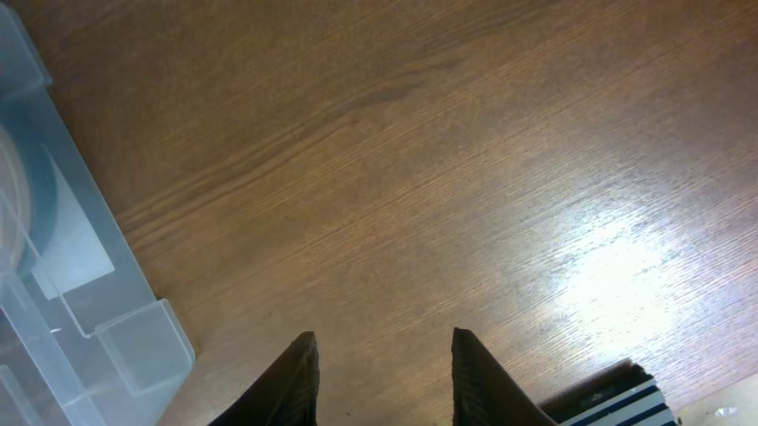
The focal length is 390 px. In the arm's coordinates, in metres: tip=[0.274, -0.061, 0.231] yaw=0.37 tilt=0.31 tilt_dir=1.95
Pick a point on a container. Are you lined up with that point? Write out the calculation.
Container: at (98, 355)
Where the gripper would land: (378, 217)
Offset right in the picture ~ -0.259 m
Offset up in the picture ~ -0.130 m
Picture right, in the arm's axes = (cos(yaw), sin(yaw)) = (cos(0.37), sin(0.37)) = (0.932, 0.362)
Picture up, in the arm's axes = (-sin(yaw), cos(yaw)) = (-0.362, 0.932)
Move = offset right * picture right + offset up * picture up = -0.259 * (0.932, 0.362) + (-0.130) * (-0.362, 0.932) = (-0.194, -0.215) m
New position = tip + move = (0.274, -0.061) + (-0.194, -0.215) = (0.080, -0.276) m
Length of the move = sqrt((-0.194)**2 + (-0.215)**2) = 0.290 m
Lined up (within 0.02 m)? 0.290 >= 0.02, so no
